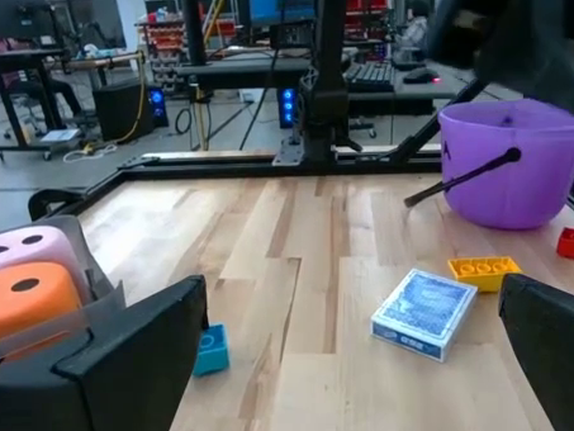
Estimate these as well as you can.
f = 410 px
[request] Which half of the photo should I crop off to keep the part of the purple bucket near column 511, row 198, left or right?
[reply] left
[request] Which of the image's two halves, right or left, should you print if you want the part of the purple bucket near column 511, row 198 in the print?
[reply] right
